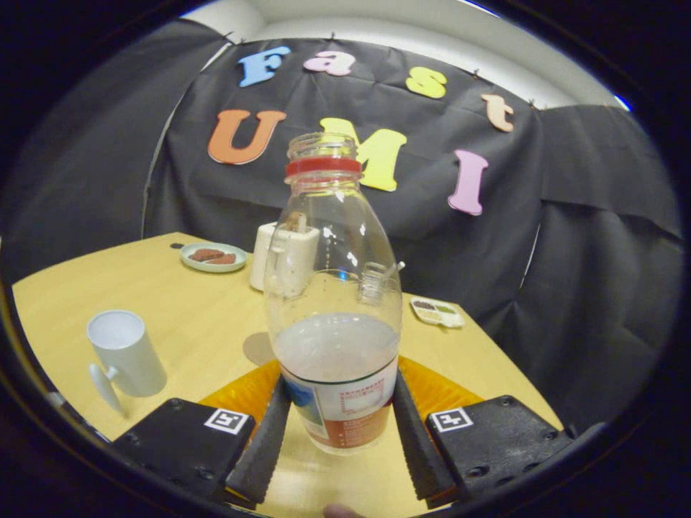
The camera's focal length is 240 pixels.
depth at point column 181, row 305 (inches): 14.4
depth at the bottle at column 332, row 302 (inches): 3.4
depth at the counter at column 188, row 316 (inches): 13.3
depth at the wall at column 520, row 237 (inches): 31.9
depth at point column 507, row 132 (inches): 29.2
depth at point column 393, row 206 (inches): 32.1
